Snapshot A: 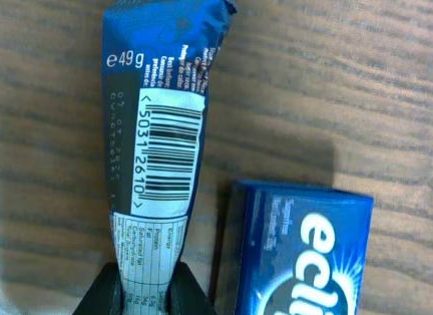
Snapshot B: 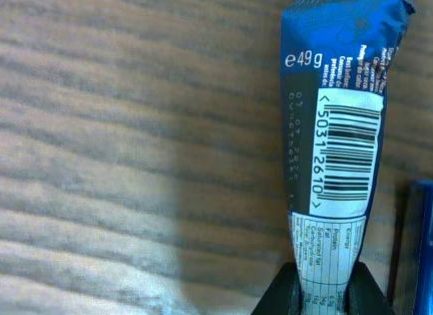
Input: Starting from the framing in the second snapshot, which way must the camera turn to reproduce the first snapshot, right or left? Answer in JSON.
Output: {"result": "right"}
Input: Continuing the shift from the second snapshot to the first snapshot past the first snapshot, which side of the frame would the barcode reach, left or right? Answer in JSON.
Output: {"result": "left"}
